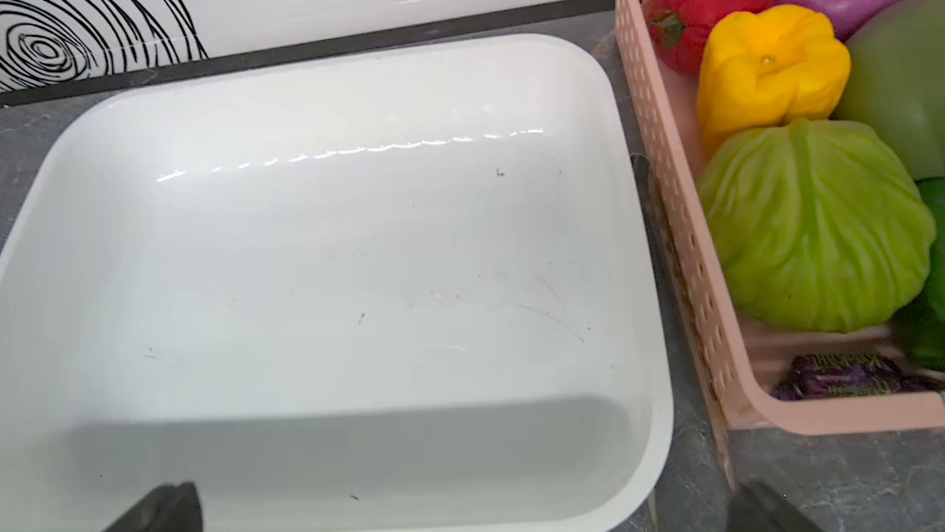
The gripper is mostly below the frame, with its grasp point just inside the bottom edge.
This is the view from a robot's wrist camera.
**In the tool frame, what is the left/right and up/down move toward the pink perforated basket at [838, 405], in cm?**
13.6 to the right / 6.3 down

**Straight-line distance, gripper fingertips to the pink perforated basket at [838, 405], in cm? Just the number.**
17.1

